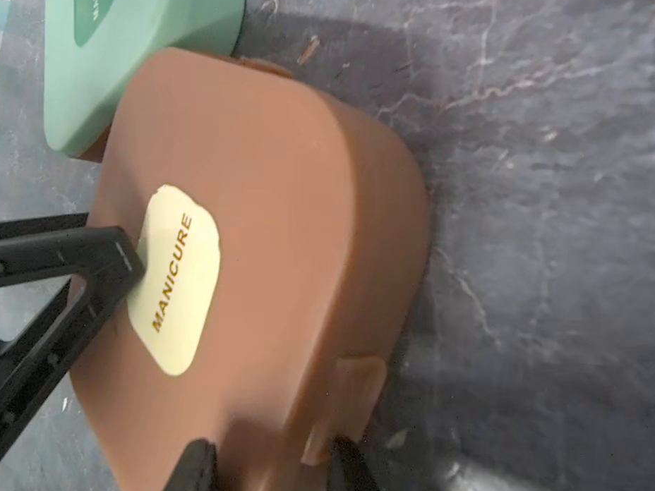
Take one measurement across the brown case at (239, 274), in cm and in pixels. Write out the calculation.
Physical span ≈ 9.0 cm
Edges: (165, 482), (308, 86)
Span in pixels = √((308 − 165)² + (482 − 86)²) = 421 px
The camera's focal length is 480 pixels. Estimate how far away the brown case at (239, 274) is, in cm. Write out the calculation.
Distance = focal length × physical span / span in pixels = 480 × 9.0 / 421 = 10.3 cm
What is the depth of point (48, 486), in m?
0.229
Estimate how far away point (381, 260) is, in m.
0.091
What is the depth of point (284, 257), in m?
0.095
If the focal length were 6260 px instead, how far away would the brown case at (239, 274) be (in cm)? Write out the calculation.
Distance = focal length × physical span / span in pixels = 6260 × 9.0 / 421 = 133.8 cm
